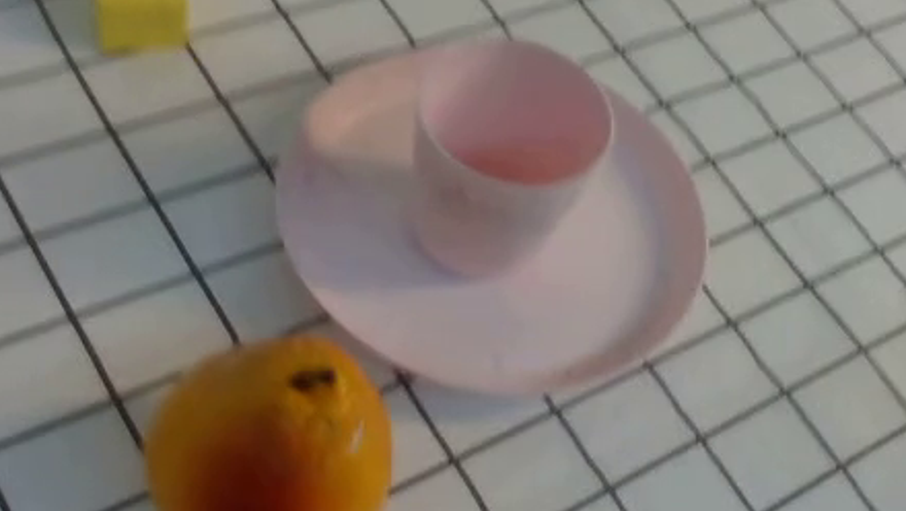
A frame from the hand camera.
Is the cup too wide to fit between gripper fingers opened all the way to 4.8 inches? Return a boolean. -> False
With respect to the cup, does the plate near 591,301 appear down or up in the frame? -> down
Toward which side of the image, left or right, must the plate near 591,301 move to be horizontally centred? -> left
